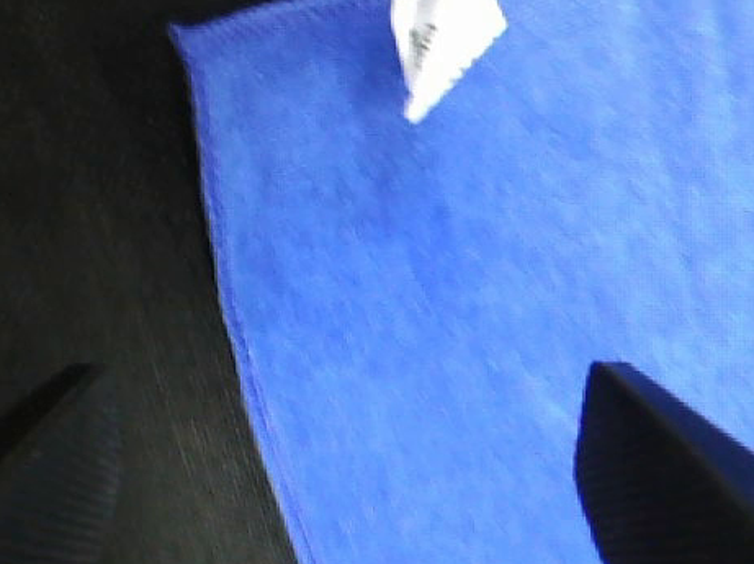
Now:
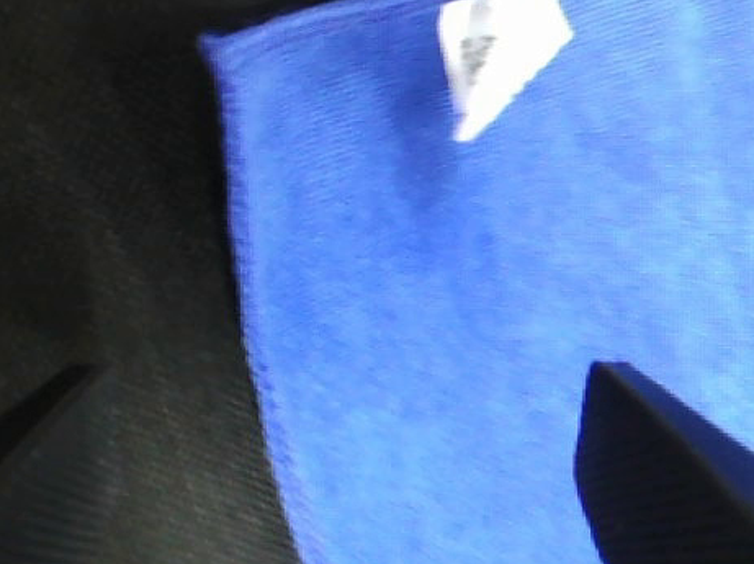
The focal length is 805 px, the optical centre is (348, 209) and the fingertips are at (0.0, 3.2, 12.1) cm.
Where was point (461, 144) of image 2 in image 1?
[414, 125]
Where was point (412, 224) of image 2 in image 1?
[373, 198]
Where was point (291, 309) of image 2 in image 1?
[264, 274]
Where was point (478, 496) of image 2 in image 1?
[442, 448]
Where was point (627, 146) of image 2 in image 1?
[570, 126]
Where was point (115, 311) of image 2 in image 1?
[106, 275]
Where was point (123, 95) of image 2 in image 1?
[110, 83]
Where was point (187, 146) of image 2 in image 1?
[167, 127]
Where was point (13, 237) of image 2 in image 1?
[16, 209]
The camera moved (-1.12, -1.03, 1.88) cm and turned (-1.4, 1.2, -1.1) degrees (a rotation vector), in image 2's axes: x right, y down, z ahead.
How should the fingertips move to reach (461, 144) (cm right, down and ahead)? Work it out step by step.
Same point in image 1: (414, 125)
Lens distortion: small
Corrected for the turn = (414, 125) rotated by (1.4, -1.2, 1.1) degrees = (399, 106)
Disparity in x = 399 − 461 = -62 px
Pixels from centre = 399 − 348 = 51 px
Depth = (focal length × move right − pixels from centre × move ahead) / disparity = (805 × (-1.12) − 51 × 1.88) / (-62) = (-901.6 − 95.88) / (-62) = -997.48 / (-62) = 16.1 cm
Right of the camera = (x − centre x) × depth / focal length = (461 − 348) × 16.1 / 805 = 2.3 cm
Down from the camera = (y − centre y) × depth / focal length = (144 − 209) × 16.1 / 805 = -1.3 cm
From the fingertips = (right, down, depth) − fingertips = (2.3, -1.3, 16.1) − (0.0, 3.2, 12.1) = (2.3, -4.5, 4.0) cm
Between the fingers? no
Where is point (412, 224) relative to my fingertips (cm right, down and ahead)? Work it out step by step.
Same point in image 1: (373, 198)
Lens distortion: small
Corrected for the turn = (373, 198) rotated by (1.4, -1.2, 1.1) degrees = (357, 179)
Disparity in x = 357 − 412 = -55 px
Pixels from centre = 357 − 348 = 9 px
Depth = (focal length × move right − pixels from centre × move ahead) / disparity = (805 × (-1.12) − 9 × 1.88) / (-55) = (-901.6 − 16.92) / (-55) = -918.52 / (-55) = 16.7 cm
Right of the camera = (x − centre x) × depth / focal length = (412 − 348) × 16.7 / 805 = 1.3 cm
Down from the camera = (y − centre y) × depth / focal length = (224 − 209) × 16.7 / 805 = 0.3 cm
From the fingertips = (right, down, depth) − fingertips = (1.3, 0.3, 16.7) − (0.0, 3.2, 12.1) = (1.3, -2.9, 4.6) cm
Between the fingers? no
